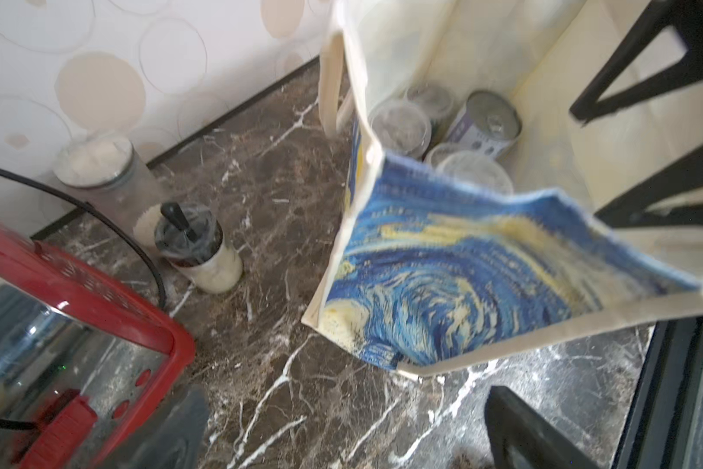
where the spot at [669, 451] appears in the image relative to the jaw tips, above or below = Below
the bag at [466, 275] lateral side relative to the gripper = Right
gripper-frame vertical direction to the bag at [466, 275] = Down
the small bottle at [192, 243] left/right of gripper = Left
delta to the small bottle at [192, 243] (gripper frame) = 156 mm left / 53 mm down / 197 mm forward
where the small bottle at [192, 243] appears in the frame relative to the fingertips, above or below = Above
